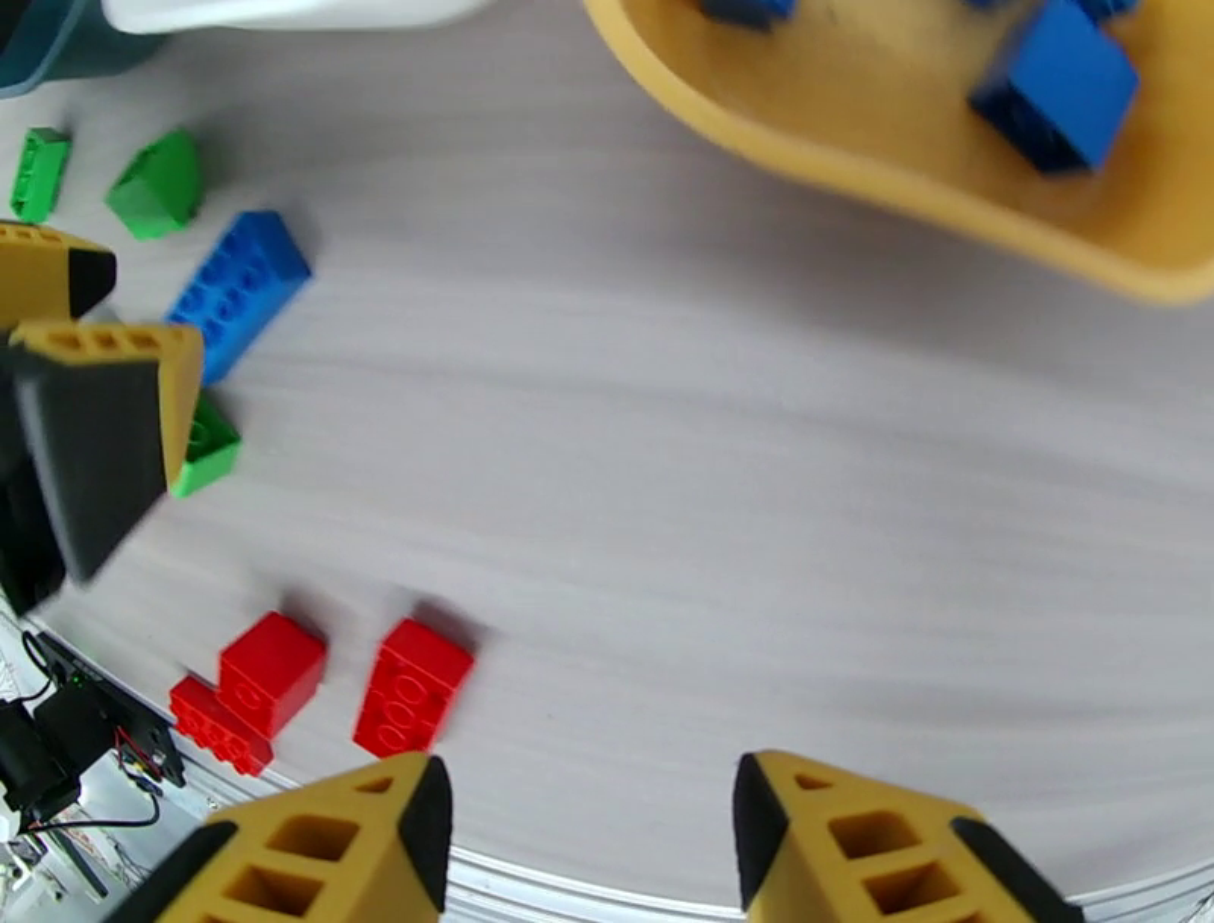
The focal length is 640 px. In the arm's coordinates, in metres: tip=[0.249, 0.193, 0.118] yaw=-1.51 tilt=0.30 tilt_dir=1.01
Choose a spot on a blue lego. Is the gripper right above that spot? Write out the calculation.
Blue lego: pixel (1059, 88)
Going straight down, the gripper lands at: (698, 527)
Offset right in the picture ≈ 0.091 m
Offset up in the picture ≈ 0.129 m
Picture right, in the arm's axes = (cos(yaw), sin(yaw)) = (cos(-1.51), sin(-1.51)) = (0.061, -0.998)
Picture up, in the arm's axes = (-sin(yaw), cos(yaw)) = (0.998, 0.061)
Move = offset right * picture right + offset up * picture up = 0.091 * (0.061, -0.998) + 0.129 * (0.998, 0.061) = (0.134, -0.083) m
Target = tip + move = (0.249, 0.193) + (0.134, -0.083) = (0.383, 0.110) m
Distance to move = sqrt(0.134^2 + (-0.083)^2) = 0.158 m
Lined up (within 0.02 m)? 0.158 >= 0.02, so no
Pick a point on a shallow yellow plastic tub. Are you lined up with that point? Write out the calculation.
Shallow yellow plastic tub: pixel (844, 100)
Going straight down, the gripper lands at: (698, 527)
Offset right in the picture ≈ 0.039 m
Offset up in the picture ≈ 0.124 m
Picture right, in the arm's axes = (cos(yaw), sin(yaw)) = (cos(-1.51), sin(-1.51)) = (0.061, -0.998)
Picture up, in the arm's axes = (-sin(yaw), cos(yaw)) = (0.998, 0.061)
Move = offset right * picture right + offset up * picture up = 0.039 * (0.061, -0.998) + 0.124 * (0.998, 0.061) = (0.126, -0.031) m
Target = tip + move = (0.249, 0.193) + (0.126, -0.031) = (0.375, 0.162) m
Distance to move = sqrt(0.126^2 + (-0.031)^2) = 0.130 m
Lined up (within 0.02 m)? 0.130 >= 0.02, so no
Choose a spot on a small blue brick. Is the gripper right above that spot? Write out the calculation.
Small blue brick: pixel (255, 270)
Going straight down, the gripper lands at: (698, 527)
Offset right in the picture ≈ -0.136 m
Offset up in the picture ≈ 0.082 m
Picture right, in the arm's axes = (cos(yaw), sin(yaw)) = (cos(-1.51), sin(-1.51)) = (0.061, -0.998)
Picture up, in the arm's axes = (-sin(yaw), cos(yaw)) = (0.998, 0.061)
Move = offset right * picture right + offset up * picture up = -0.136 * (0.061, -0.998) + 0.082 * (0.998, 0.061) = (0.074, 0.141) m
Target = tip + move = (0.249, 0.193) + (0.074, 0.141) = (0.323, 0.334) m
Distance to move = sqrt(0.074^2 + 0.141^2) = 0.159 m
Lined up (within 0.02 m)? 0.159 >= 0.02, so no
